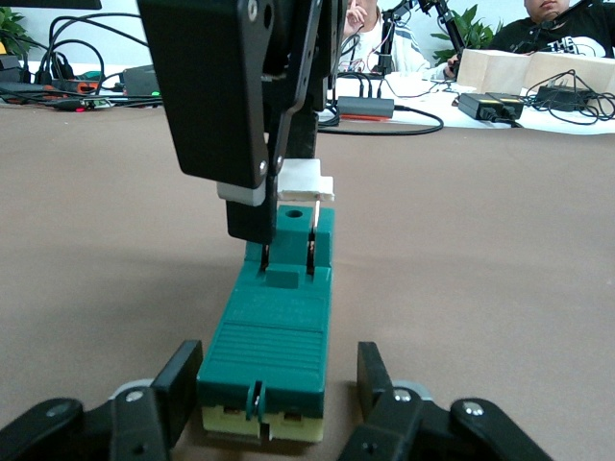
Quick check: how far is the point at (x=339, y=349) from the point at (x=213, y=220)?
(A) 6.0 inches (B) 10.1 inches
(A) 6.0 inches
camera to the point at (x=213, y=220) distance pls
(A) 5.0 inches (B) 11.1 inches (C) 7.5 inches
(B) 11.1 inches
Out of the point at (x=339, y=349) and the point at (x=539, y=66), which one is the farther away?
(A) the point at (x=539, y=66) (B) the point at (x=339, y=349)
(A) the point at (x=539, y=66)
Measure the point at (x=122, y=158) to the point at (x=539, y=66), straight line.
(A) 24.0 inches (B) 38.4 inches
(B) 38.4 inches
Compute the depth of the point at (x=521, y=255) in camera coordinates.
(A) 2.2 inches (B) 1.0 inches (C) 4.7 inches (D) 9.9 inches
(D) 9.9 inches
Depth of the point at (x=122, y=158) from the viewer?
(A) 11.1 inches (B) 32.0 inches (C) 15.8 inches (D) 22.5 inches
(C) 15.8 inches
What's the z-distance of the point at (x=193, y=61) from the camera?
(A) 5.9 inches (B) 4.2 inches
(B) 4.2 inches
